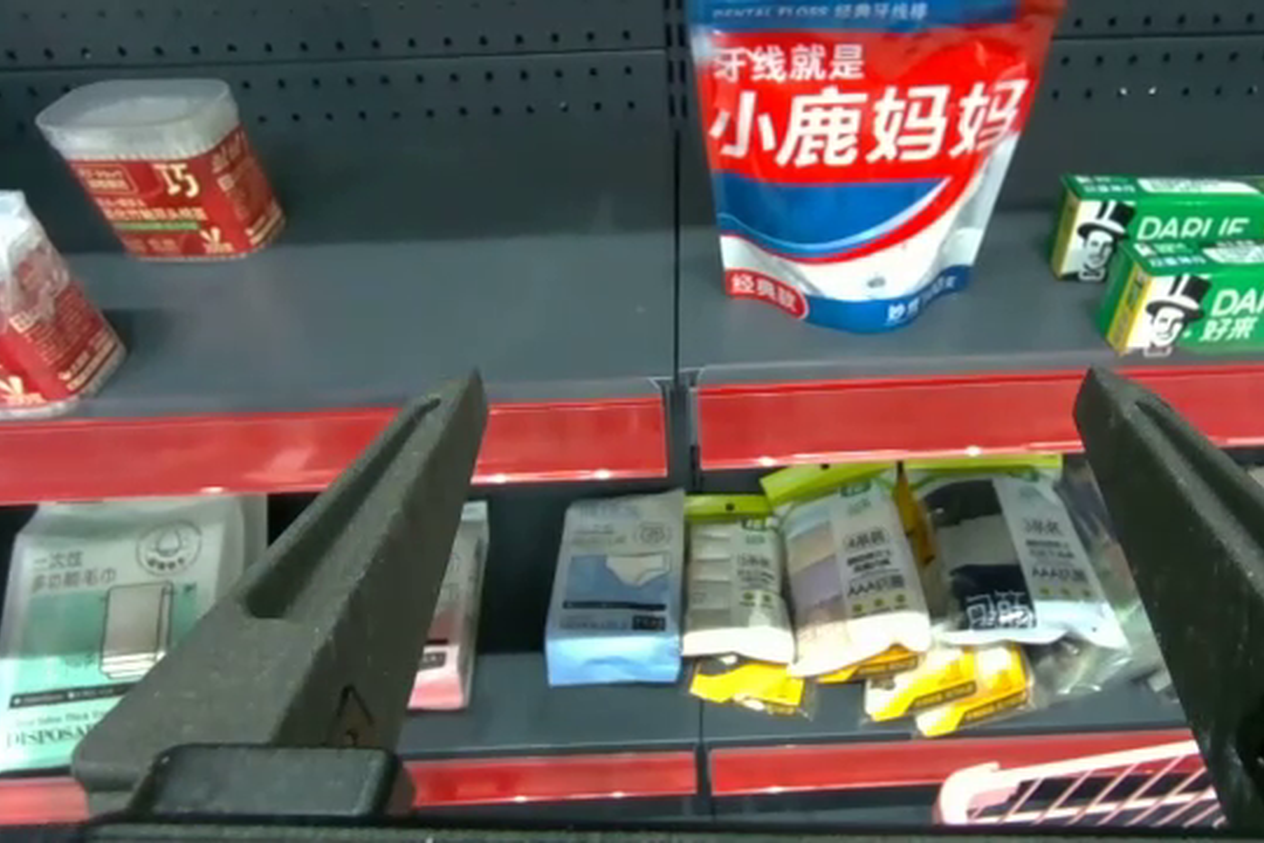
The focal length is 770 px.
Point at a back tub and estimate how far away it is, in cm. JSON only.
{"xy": [172, 165], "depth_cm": 40.7}
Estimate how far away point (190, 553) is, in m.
0.69
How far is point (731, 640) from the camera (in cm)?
68.9
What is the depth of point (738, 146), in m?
0.33
